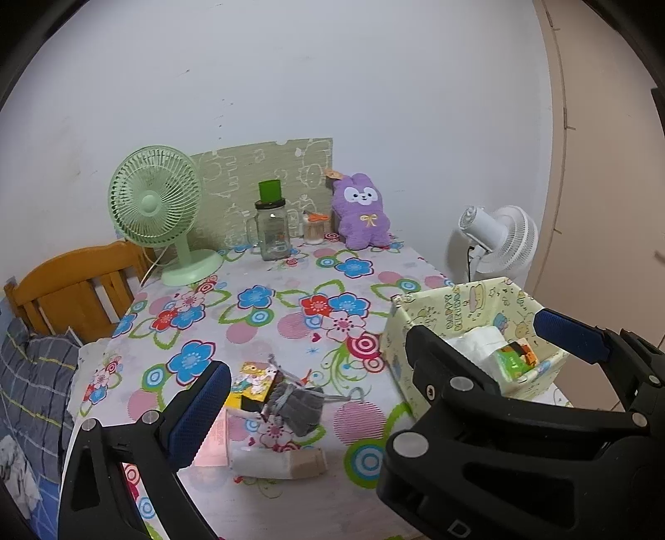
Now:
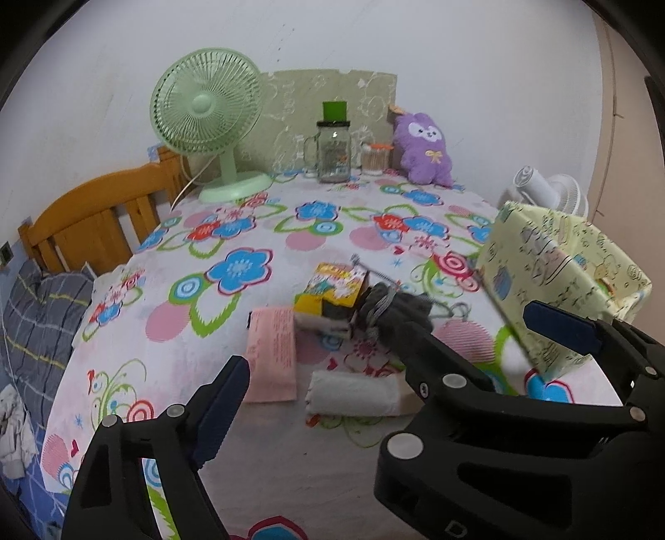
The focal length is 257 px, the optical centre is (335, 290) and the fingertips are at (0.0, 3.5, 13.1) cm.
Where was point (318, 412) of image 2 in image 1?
[240, 475]
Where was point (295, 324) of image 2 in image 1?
[227, 412]
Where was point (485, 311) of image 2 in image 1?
[384, 391]
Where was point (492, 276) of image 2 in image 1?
[391, 360]
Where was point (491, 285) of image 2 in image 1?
[392, 367]
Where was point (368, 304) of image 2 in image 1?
[271, 401]
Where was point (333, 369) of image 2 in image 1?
[252, 445]
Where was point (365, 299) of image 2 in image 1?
[271, 396]
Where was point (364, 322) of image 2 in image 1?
[272, 412]
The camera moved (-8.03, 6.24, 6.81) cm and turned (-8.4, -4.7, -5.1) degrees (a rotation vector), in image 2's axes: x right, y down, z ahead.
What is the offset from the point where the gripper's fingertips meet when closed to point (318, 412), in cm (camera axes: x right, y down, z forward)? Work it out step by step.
In image 1: (240, 475)
Lens distortion: too large to triangulate
Depth by eye: about 15.3 cm
Right of the camera: about -1.1 cm
Down from the camera: about 7.9 cm
From the fingertips = (right, down, depth) - fingertips = (-1.1, 7.9, 15.3) - (0.0, 3.5, 13.1) = (-1.1, 4.4, 2.2) cm
Is that point where the fingertips would close? no
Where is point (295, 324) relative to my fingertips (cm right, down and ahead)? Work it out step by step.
In image 1: (227, 412)
Lens distortion: too large to triangulate
Depth by eye: about 21.6 cm
Right of the camera = (x - centre x) * depth / focal length = (295 - 335) * 21.6 / 257 = -3.4 cm
Down from the camera = (y - centre y) * depth / focal length = (324 - 290) * 21.6 / 257 = 2.9 cm
From the fingertips = (right, down, depth) - fingertips = (-3.4, 2.9, 21.6) - (0.0, 3.5, 13.1) = (-3.4, -0.6, 8.5) cm
Is that point where the fingertips would close? no
